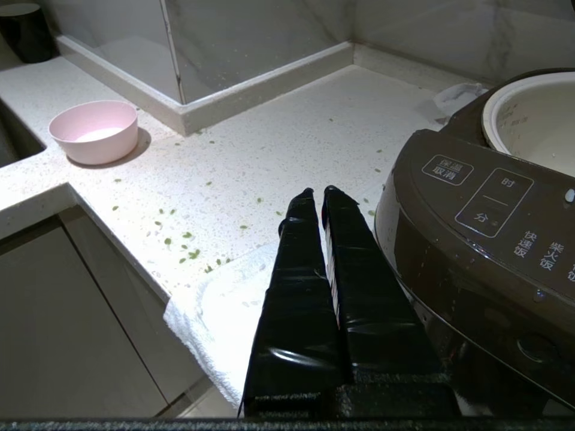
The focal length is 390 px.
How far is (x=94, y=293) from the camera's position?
668 millimetres

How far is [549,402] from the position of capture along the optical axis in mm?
170

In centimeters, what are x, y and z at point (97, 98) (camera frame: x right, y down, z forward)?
(-34.8, -21.4, 70.5)

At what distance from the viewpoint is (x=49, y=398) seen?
70.9 centimetres

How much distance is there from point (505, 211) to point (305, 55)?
63.2 centimetres

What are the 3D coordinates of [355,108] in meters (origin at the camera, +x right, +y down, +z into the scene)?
(0.119, -0.188, 0.669)

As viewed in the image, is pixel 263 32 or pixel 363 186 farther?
pixel 263 32

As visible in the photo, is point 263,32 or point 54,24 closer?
point 263,32

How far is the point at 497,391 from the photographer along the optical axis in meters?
0.192

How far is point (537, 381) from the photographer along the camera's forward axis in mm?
163

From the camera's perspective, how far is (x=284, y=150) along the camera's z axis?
573mm

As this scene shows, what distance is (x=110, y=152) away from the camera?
539 mm

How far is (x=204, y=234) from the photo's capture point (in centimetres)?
44.6

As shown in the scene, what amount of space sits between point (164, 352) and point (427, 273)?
0.824 metres

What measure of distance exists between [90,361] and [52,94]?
509mm

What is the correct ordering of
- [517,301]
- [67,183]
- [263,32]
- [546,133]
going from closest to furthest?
1. [517,301]
2. [546,133]
3. [67,183]
4. [263,32]

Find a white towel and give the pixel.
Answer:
(221, 305)

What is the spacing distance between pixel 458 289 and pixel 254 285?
9.37 inches
